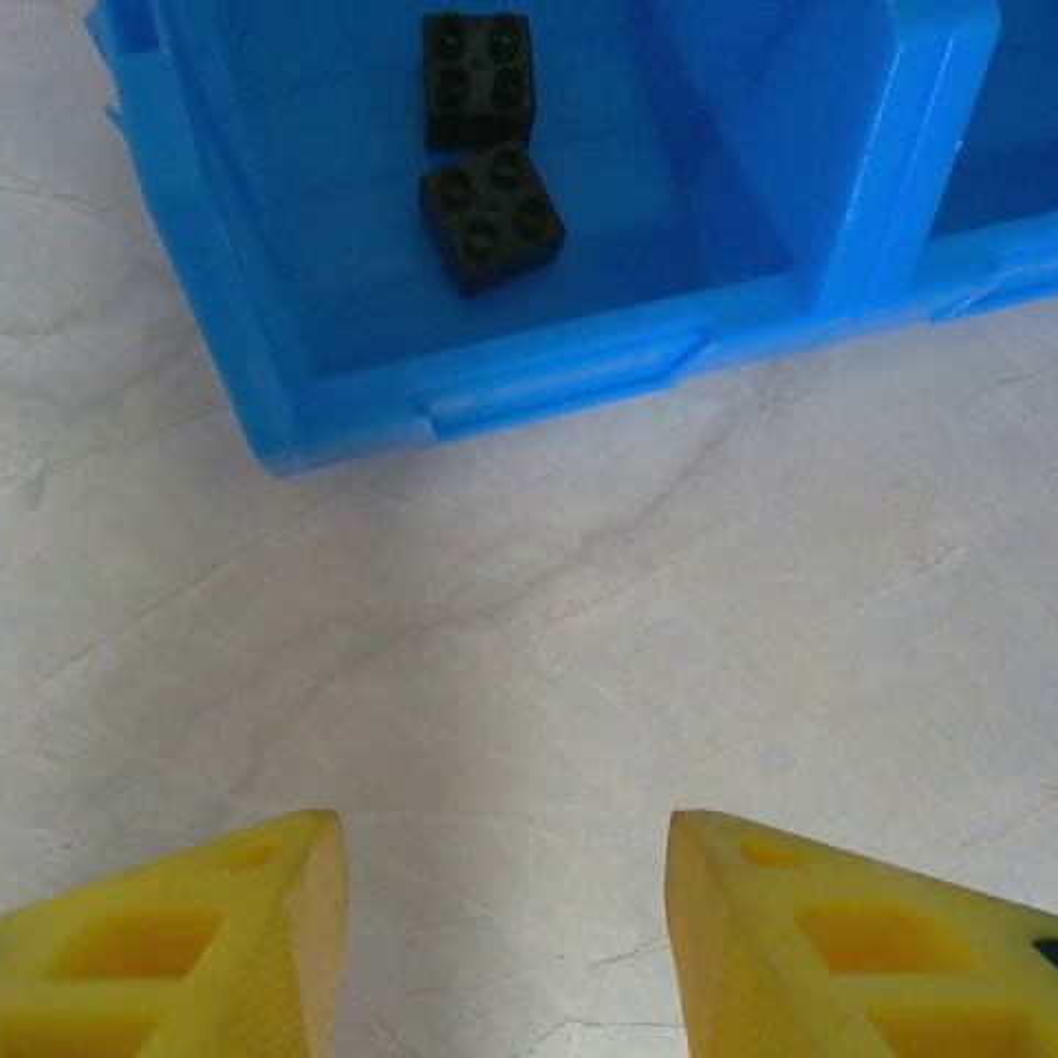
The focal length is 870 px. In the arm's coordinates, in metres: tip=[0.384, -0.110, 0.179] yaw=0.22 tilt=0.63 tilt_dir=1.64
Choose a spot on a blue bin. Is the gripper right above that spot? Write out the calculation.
Blue bin: pixel (779, 175)
Going straight down, the gripper lands at: (444, 745)
Offset right in the image ≈ 0.079 m
Offset up in the image ≈ 0.140 m
Image right, in the arm's axes = (cos(yaw), sin(yaw)) = (cos(0.22), sin(0.22)) = (0.976, 0.218)
Image up, in the arm's axes = (-sin(yaw), cos(yaw)) = (-0.218, 0.976)
Move = offset right · image right + offset up · image up = 0.079 · (0.976, 0.218) + 0.140 · (-0.218, 0.976) = (0.047, 0.154) m
Goal = tip + move = (0.384, -0.110) + (0.047, 0.154) = (0.431, 0.044) m
Distance to move = √(0.047² + 0.154²) = 0.161 m
Lined up (within 0.02 m)? 0.161 ≥ 0.02, so no
